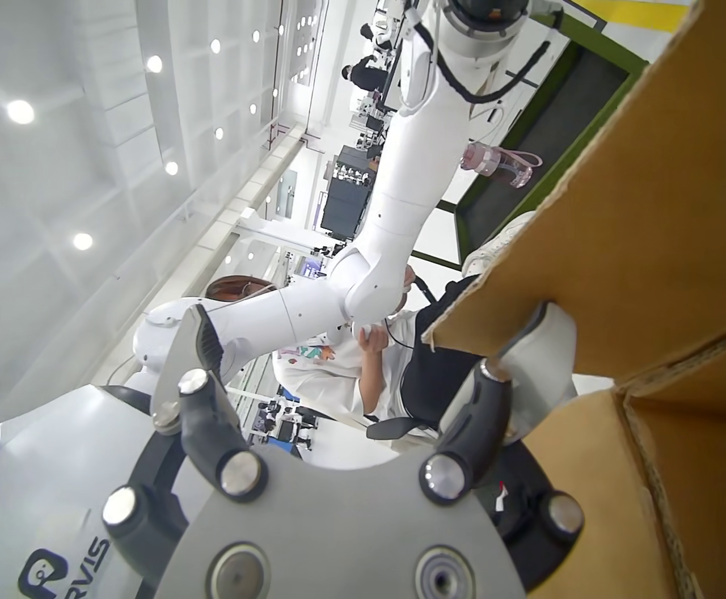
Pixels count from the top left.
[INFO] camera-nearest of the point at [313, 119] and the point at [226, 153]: The point at [226, 153].
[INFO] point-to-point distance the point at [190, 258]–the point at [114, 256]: 1.24 m.
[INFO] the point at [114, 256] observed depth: 3.95 m.
